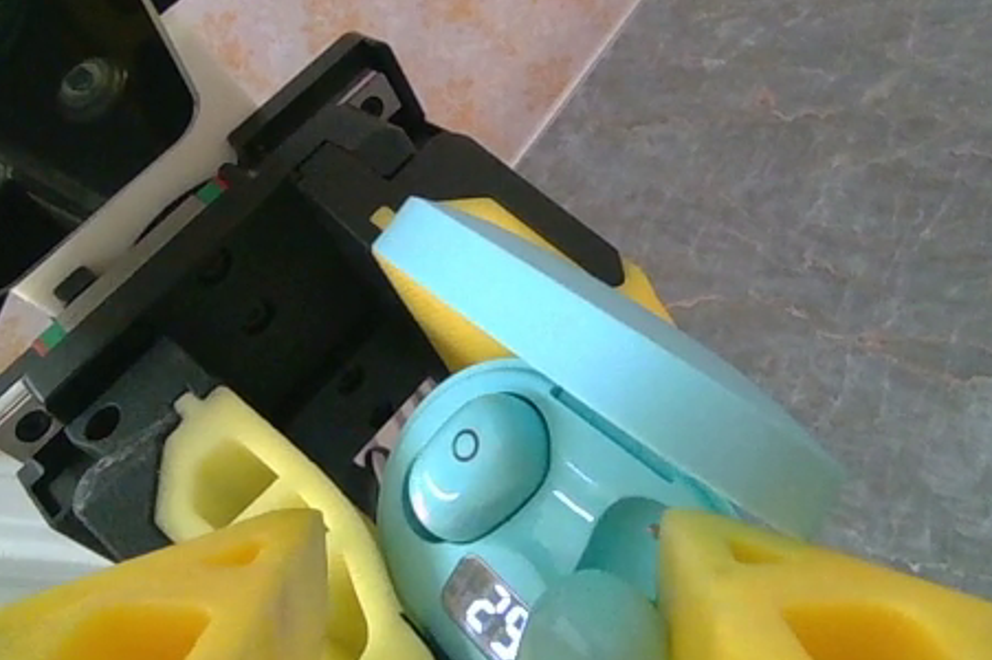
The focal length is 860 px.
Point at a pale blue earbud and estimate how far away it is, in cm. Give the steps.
Position in the image: (480, 465)
Opposite edges: (421, 526), (536, 411)
Span in the image = √((536 - 421)² + (526 - 411)²) = 163 px
Physical span ≈ 2.0 cm
Depth = focal length × physical span / span in the image = 860 × 2.0 / 163 = 10.6 cm
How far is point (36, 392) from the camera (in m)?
0.140
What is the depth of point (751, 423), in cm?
8.9
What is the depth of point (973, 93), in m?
0.409
